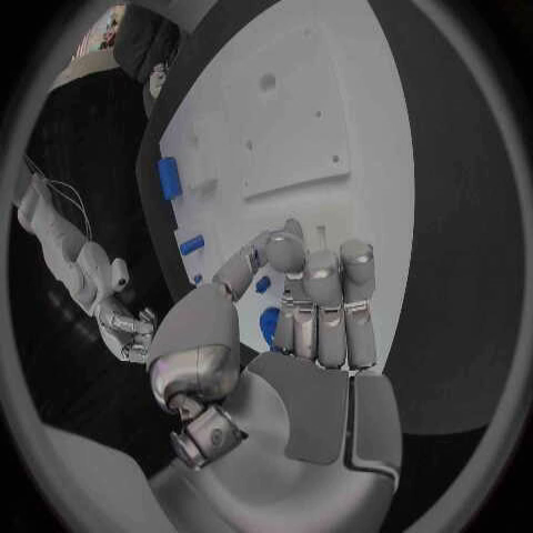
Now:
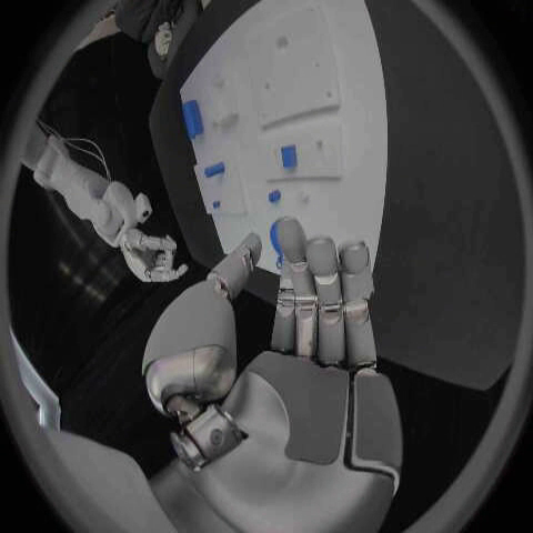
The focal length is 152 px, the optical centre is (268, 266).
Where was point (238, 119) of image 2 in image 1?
[216, 186]
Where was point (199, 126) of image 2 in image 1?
[177, 187]
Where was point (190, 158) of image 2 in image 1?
[171, 220]
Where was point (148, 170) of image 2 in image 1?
[134, 221]
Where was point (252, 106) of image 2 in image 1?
[232, 170]
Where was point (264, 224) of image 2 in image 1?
[253, 313]
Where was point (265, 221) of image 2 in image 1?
[254, 311]
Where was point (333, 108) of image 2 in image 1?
[341, 178]
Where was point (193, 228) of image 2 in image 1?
[178, 291]
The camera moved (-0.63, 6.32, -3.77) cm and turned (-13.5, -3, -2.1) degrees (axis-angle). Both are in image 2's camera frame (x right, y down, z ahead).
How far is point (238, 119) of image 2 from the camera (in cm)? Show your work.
Same point in image 1: (216, 186)
Lens distortion: too large to triangulate
Depth: about 20.3 cm
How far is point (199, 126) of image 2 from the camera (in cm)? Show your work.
Same point in image 1: (177, 187)
Lens distortion: too large to triangulate
Depth: about 24.3 cm
